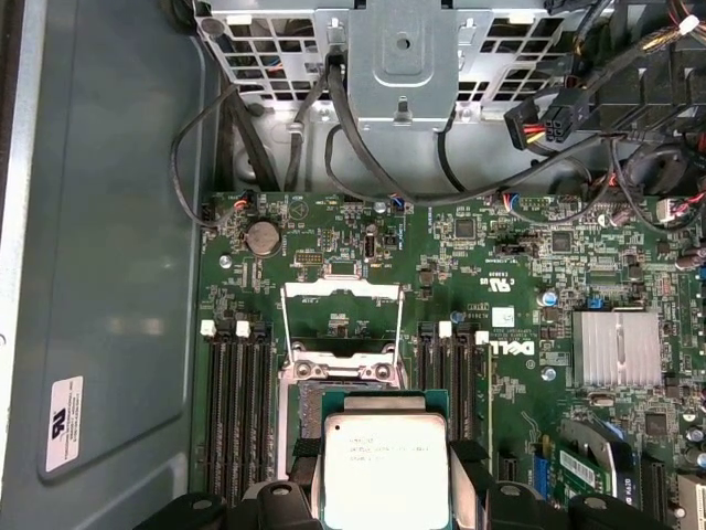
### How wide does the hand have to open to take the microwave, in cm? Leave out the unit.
microwave not found

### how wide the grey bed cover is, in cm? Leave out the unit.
not in frame

